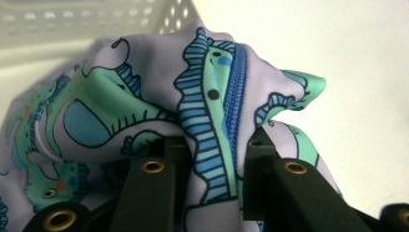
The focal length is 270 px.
what is the distance from camera to the point at <397, 2> minus the distance to the cloth seen at <212, 112>
No need to be exact.
52 centimetres
Is the point at <34, 78> or the point at <262, 200> the nearer one?
the point at <262, 200>
Estimate how far from the lens the point at <143, 23> is. No need to be exact.
27 centimetres
Is distance camera to the point at <229, 228> smaller than 3.3 centimetres? True or false?
false
The cloth seen at <212, 112> to the point at <229, 228>, how far? No need to be exact.
3 centimetres
So how far is the point at <34, 78> from the point at <143, 23>? No need to be exact.
12 centimetres
Need depth of the point at <256, 205> from the camera. No need to be exact.
8 centimetres
